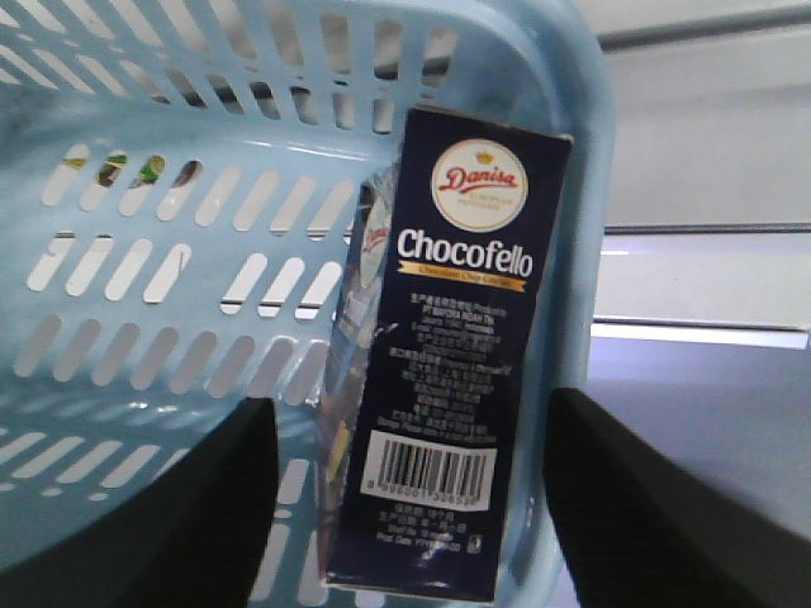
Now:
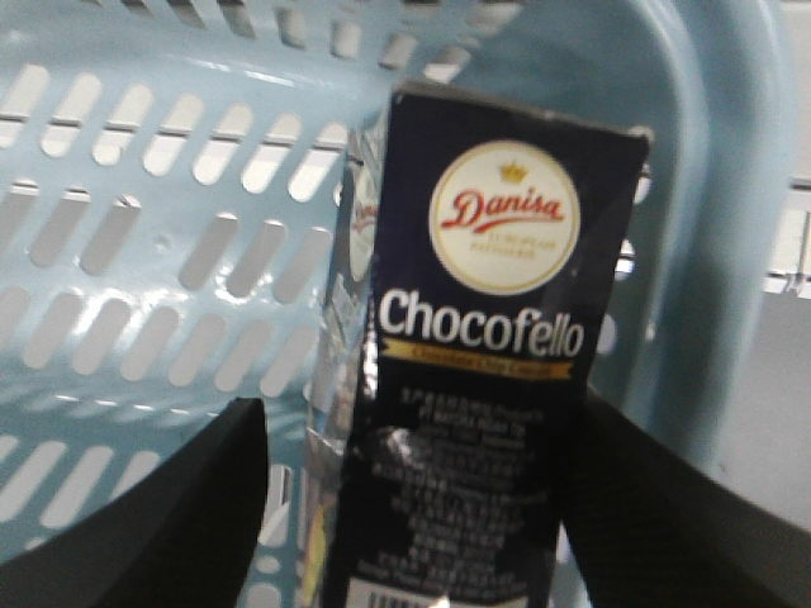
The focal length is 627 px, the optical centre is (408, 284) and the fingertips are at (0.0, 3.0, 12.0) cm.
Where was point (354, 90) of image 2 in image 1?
[357, 153]
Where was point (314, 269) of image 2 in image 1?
[326, 292]
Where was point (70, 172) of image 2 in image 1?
[138, 227]
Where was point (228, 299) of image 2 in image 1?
[258, 322]
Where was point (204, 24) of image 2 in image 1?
[243, 111]
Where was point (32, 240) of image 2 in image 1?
[106, 280]
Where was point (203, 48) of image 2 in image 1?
[242, 130]
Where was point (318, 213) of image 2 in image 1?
[331, 251]
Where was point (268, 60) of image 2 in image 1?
[289, 135]
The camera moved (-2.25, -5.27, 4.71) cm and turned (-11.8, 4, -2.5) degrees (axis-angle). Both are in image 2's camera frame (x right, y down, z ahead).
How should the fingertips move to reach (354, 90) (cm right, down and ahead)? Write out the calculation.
Same point in image 1: (357, 153)
Lens distortion: small
Corrected for the turn = (357, 153) rotated by (11.8, -4, 2.5) degrees = (317, 5)
Disparity in y = 5 - 90 = -85 px
Pixels from centre = 5 - 284 = -279 px
Depth = (focal length × move down - pixels from centre × move ahead) / disparity = (627 × (-5.27) - (-279) × 4.71) / (-85) = (-3304.29 - (-1314.09)) / (-85) = -1990.2 / (-85) = 23.4 cm
Right of the camera = (x - centre x) × depth / focal length = (354 - 408) × 23.4 / 627 = -2.0 cm
Down from the camera = (y - centre y) × depth / focal length = (90 - 284) × 23.4 / 627 = -7.2 cm
Offset = (right, down, depth) - fingertips = (-2.0, -7.2, 23.4) - (0.0, 3.0, 12.0) = (-2.0, -10.2, 11.4) cm
Between the fingers? no
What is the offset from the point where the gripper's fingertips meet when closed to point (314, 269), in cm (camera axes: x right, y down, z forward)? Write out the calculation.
Same point in image 1: (326, 292)
Lens distortion: small
Corrected for the turn = (326, 292) rotated by (11.8, -4, 2.5) degrees = (281, 156)
Disparity in y = 156 - 269 = -113 px
Pixels from centre = 156 - 284 = -128 px
Depth = (focal length × move down - pixels from centre × move ahead) / disparity = (627 × (-5.27) - (-128) × 4.71) / (-113) = (-3304.29 - (-602.88)) / (-113) = -2701.41 / (-113) = 23.9 cm
Right of the camera = (x - centre x) × depth / focal length = (314 - 408) × 23.9 / 627 = -3.6 cm
Down from the camera = (y - centre y) × depth / focal length = (269 - 284) × 23.9 / 627 = -0.6 cm
Offset = (right, down, depth) - fingertips = (-3.6, -0.6, 23.9) - (0.0, 3.0, 12.0) = (-3.6, -3.6, 11.9) cm
Between the fingers? no
